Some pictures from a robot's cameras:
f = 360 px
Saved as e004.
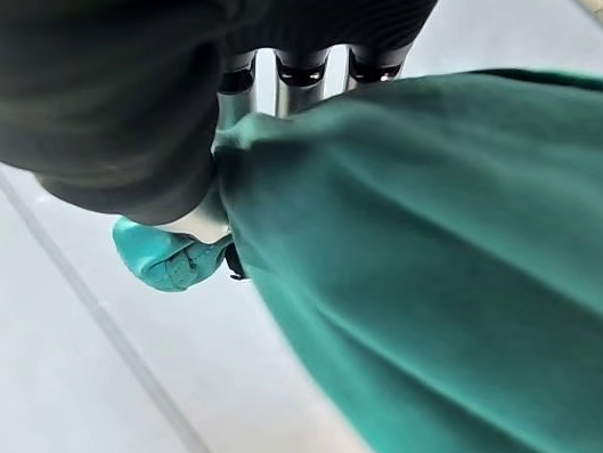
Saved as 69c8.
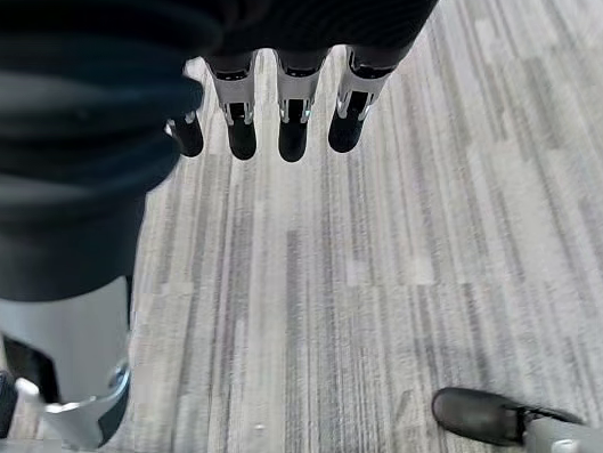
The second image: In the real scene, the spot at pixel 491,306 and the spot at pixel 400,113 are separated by 42.1 cm, point to point.
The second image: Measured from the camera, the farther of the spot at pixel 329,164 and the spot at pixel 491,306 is the spot at pixel 329,164.
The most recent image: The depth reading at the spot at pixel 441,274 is 64.5 cm.
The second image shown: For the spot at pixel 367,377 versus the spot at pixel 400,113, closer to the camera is the spot at pixel 367,377.
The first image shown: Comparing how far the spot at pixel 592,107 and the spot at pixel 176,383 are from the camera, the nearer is the spot at pixel 592,107.
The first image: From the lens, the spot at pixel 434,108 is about 8.3 cm away.
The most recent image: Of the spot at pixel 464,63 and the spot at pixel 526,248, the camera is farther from the spot at pixel 464,63.
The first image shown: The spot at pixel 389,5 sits 7.5 cm from the camera.
